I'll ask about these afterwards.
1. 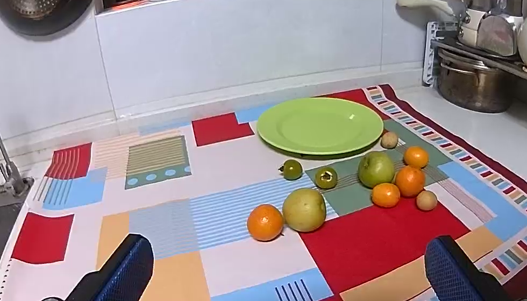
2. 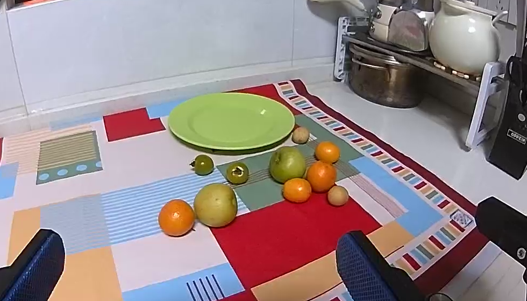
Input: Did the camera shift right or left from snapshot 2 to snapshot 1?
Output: left
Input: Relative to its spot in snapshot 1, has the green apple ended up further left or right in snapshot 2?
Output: left
